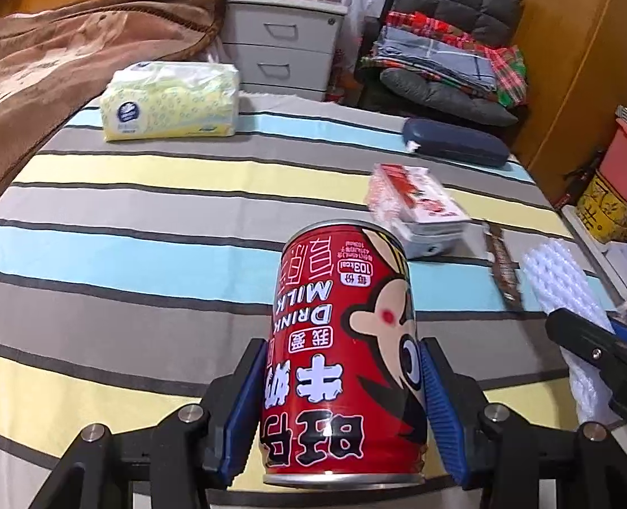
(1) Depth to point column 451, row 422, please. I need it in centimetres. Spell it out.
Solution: seven centimetres
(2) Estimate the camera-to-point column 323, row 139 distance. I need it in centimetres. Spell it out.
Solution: thirty-four centimetres
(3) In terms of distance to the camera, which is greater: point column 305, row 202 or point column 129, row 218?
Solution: point column 305, row 202
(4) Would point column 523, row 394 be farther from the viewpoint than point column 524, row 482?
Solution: yes
